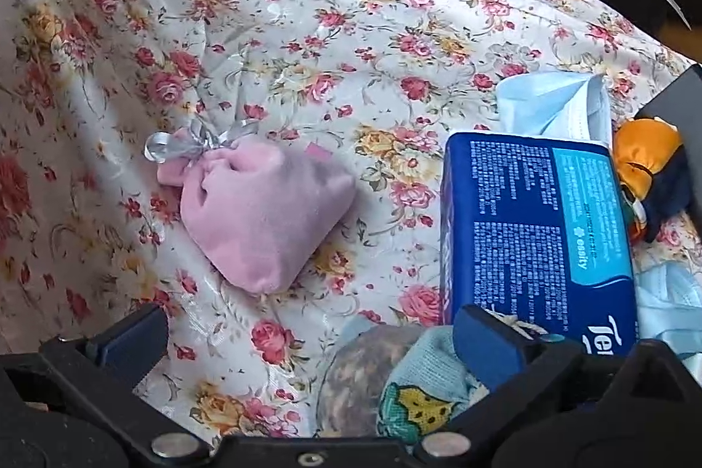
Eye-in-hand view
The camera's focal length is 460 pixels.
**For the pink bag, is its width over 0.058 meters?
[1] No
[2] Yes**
[2] Yes

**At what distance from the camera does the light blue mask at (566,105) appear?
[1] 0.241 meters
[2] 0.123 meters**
[1] 0.241 meters

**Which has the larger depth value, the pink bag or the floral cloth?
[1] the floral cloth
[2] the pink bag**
[1] the floral cloth

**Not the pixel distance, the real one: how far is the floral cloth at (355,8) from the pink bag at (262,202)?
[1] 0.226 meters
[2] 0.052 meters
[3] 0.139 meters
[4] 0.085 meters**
[1] 0.226 meters

